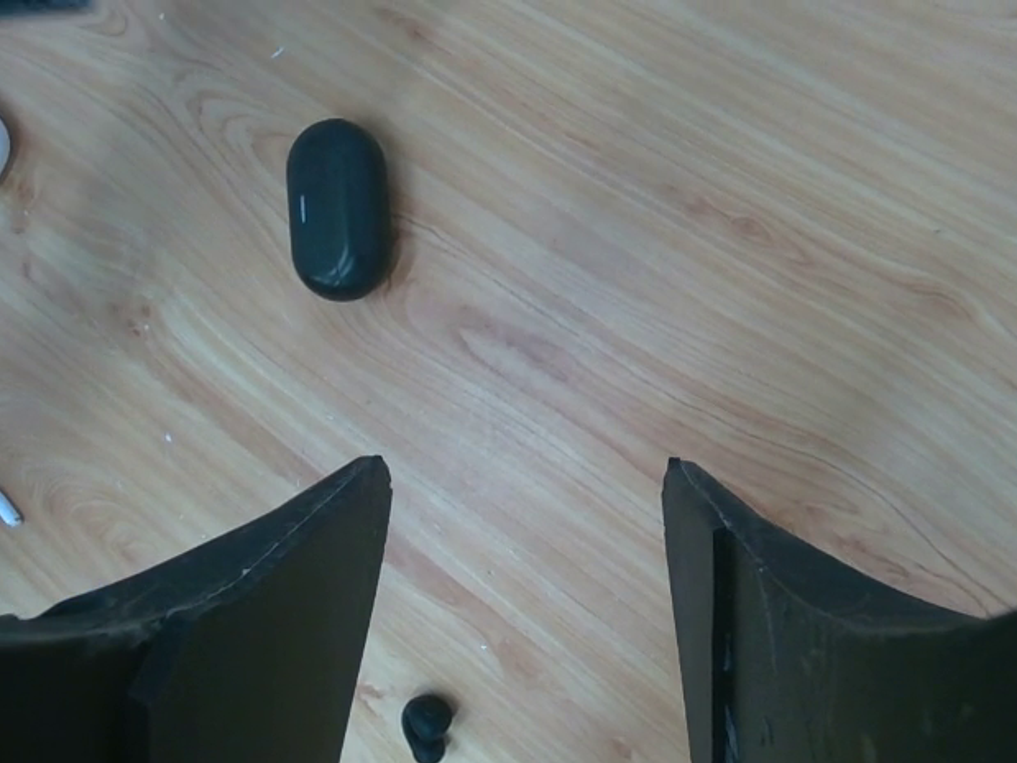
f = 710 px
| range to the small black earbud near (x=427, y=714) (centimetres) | 27.7 |
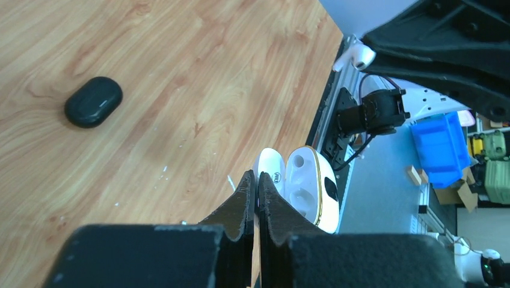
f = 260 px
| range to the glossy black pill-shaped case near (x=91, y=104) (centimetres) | 27.9 |
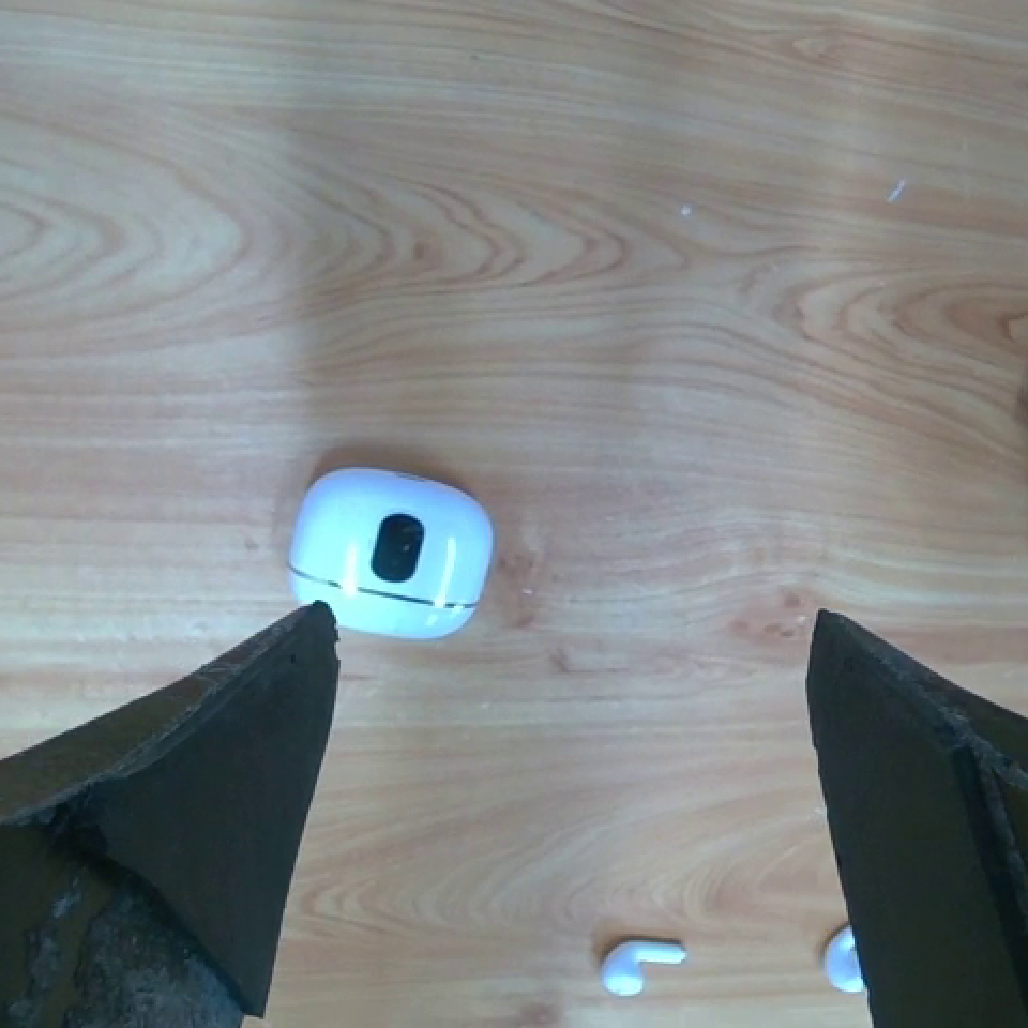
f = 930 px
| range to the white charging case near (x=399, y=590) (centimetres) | 25.0 |
